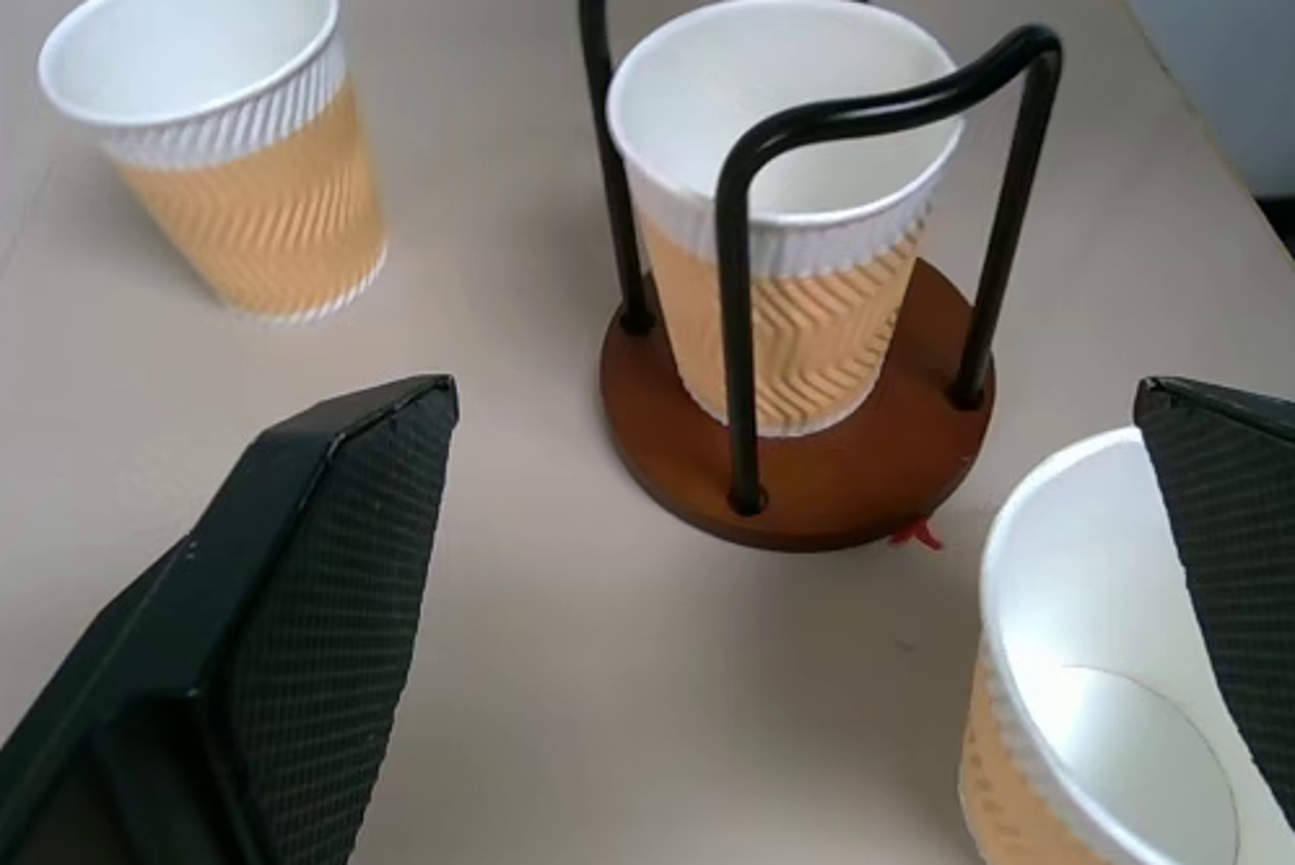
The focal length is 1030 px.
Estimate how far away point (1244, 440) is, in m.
0.085
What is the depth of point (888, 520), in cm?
24.7
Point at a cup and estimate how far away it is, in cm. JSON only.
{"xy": [206, 66], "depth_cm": 28.6}
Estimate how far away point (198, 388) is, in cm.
29.2
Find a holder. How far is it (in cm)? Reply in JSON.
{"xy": [857, 481], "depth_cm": 25.3}
